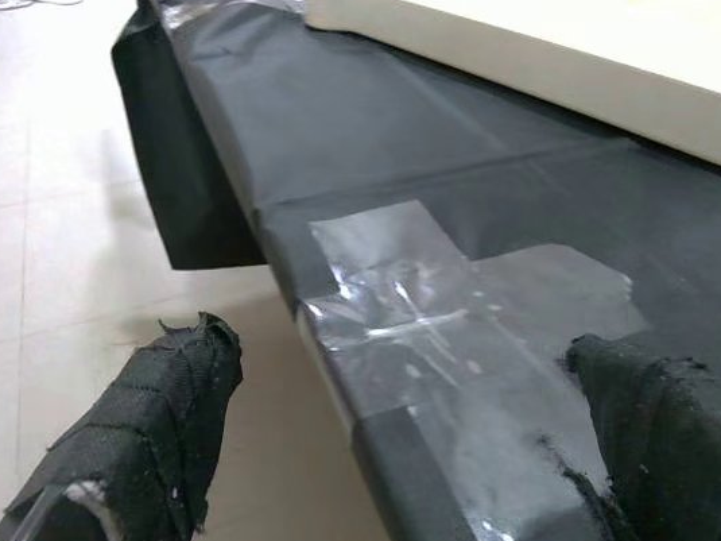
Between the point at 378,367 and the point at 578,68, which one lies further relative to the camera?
the point at 578,68

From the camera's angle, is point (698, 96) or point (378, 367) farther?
point (698, 96)

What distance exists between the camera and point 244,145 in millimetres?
288

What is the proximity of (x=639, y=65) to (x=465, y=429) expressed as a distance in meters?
0.240

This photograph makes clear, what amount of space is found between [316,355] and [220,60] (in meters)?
0.276

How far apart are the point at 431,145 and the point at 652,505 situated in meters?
0.236

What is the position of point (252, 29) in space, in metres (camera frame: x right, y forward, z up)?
(-0.086, 0.436, 0.192)

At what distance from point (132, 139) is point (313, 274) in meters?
0.664

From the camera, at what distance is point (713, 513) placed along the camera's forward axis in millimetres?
64

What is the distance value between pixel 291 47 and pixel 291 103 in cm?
9.8

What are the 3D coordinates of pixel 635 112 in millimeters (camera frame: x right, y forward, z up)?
(146, 285, 84)

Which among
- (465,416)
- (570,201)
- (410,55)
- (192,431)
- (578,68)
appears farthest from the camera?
(410,55)

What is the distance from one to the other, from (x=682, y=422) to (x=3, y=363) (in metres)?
1.151

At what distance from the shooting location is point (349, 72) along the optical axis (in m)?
0.368

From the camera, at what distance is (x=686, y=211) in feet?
0.782

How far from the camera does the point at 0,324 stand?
1056 millimetres

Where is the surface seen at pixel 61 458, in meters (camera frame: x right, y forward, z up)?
(-0.035, 0.063, -0.022)

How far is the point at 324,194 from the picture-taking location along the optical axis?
0.823 feet

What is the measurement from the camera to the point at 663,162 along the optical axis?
27.2cm

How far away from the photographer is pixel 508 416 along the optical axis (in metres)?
0.156

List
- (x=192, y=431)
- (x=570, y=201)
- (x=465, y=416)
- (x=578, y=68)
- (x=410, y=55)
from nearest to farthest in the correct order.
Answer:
(x=192, y=431) → (x=465, y=416) → (x=570, y=201) → (x=578, y=68) → (x=410, y=55)

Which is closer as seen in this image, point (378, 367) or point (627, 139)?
point (378, 367)

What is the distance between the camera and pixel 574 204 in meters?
0.244
